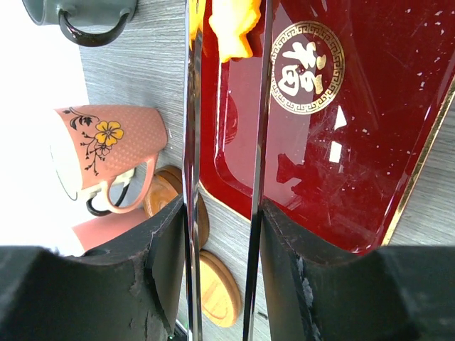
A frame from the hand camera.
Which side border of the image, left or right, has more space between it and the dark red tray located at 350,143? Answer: Left.
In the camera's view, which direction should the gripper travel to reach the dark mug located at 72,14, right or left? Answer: Left.
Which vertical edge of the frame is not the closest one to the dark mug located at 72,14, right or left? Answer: Right.
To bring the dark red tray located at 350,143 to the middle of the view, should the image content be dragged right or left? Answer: Left.
